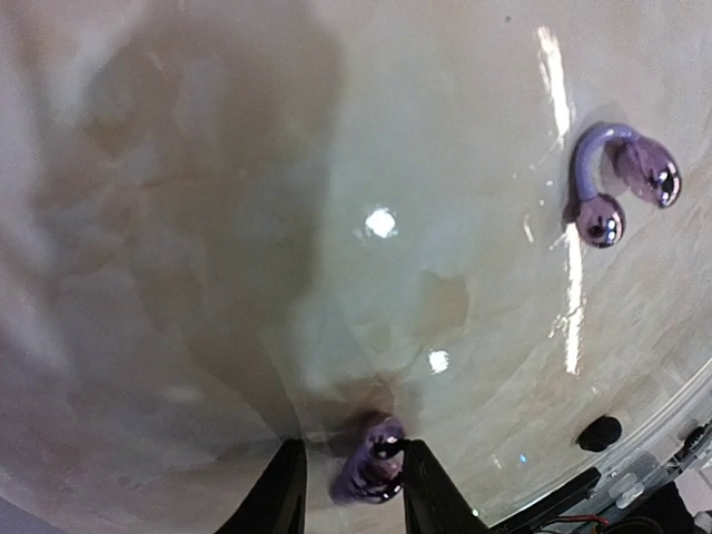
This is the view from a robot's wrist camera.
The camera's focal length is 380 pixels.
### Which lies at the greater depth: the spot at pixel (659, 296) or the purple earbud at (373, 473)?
the spot at pixel (659, 296)

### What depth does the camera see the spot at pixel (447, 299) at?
approximately 8 cm

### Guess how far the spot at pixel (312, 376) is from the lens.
approximately 8 cm

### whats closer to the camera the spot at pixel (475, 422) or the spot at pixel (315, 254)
the spot at pixel (315, 254)

